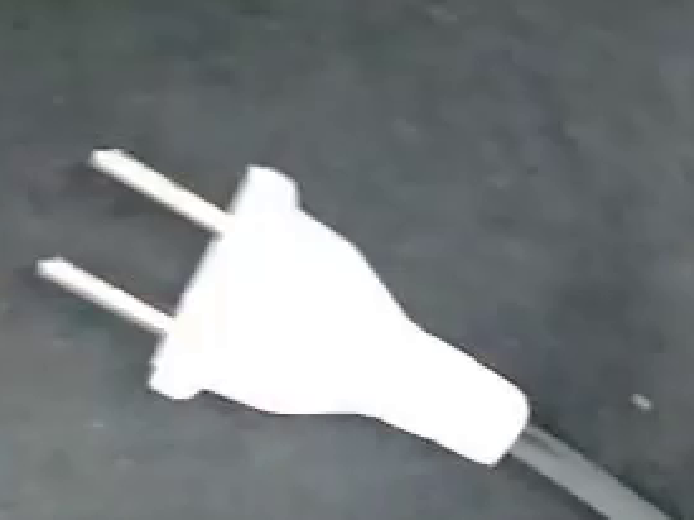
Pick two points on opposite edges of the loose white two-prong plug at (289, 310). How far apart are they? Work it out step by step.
Physical size ~ 2.3 cm
Edge pixels: (268, 413), (310, 215)
Apparent size = sqrt((310 - 268)**2 + (413 - 215)**2) = 202 px
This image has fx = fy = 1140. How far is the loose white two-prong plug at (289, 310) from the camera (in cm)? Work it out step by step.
Depth = focal length * physical size / apparent size = 1140 * 2.3 / 202 = 13.0 cm
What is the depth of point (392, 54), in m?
0.118
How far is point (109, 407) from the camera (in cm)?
13.1
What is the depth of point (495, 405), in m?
0.133
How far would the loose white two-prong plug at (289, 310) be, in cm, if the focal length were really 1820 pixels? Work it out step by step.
Depth = focal length * physical size / apparent size = 1820 * 2.3 / 202 = 20.7 cm
